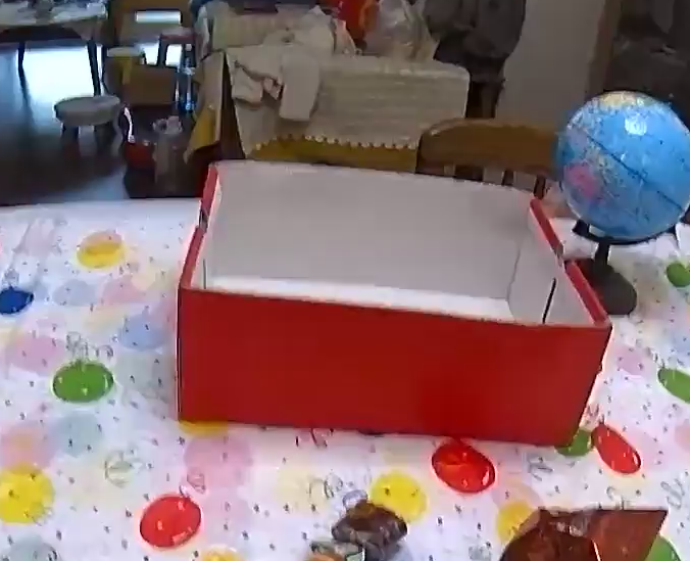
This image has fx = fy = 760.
Would you say the spot at x=41, y=385 sits under 13 inches away from the camera?
=> no
how about the spot at x=533, y=74, is it farther than 200 inches from the camera
=> no
What margin of depth does the spot at x=375, y=20 have over the spot at x=206, y=544?
=> About 79.9 inches further away.
Estimate the real-world distance between the spot at x=1, y=269 and the spot at x=533, y=74.
=> Around 81.8 inches, point to point.
